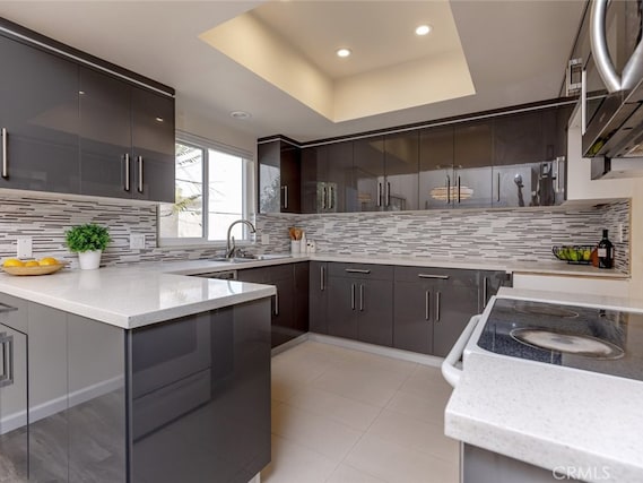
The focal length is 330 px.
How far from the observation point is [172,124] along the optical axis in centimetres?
234

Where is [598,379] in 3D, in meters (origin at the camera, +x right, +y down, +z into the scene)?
(0.48, 0.24, 0.60)

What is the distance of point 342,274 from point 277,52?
79.8 inches

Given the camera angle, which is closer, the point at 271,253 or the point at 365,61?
the point at 365,61

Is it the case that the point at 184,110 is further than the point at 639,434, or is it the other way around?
the point at 184,110

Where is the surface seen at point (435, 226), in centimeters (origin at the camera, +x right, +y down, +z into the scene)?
(116, -15, 348)

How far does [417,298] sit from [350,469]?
5.39 ft

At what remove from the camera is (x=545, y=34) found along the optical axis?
181 cm

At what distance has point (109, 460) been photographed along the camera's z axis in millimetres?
1040

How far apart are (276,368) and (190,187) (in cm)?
178

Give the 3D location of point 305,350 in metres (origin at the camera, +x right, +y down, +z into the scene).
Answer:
(-0.16, 1.08, 3.30)

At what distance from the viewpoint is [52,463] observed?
1.26 metres

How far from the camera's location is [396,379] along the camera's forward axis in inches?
106

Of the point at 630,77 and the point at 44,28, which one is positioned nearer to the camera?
the point at 630,77

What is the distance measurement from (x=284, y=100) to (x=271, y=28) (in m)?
0.48

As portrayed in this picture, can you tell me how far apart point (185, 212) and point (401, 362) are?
2376 mm

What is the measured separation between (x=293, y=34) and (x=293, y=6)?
0.30 metres

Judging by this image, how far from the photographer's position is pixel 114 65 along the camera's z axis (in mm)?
2013

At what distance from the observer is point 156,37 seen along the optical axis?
1778 millimetres

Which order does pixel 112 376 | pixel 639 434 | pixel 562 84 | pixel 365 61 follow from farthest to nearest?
pixel 365 61 → pixel 562 84 → pixel 112 376 → pixel 639 434

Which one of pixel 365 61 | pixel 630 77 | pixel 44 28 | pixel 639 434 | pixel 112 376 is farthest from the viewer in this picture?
pixel 365 61

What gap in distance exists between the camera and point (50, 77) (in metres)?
1.73

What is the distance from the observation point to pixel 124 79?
207cm
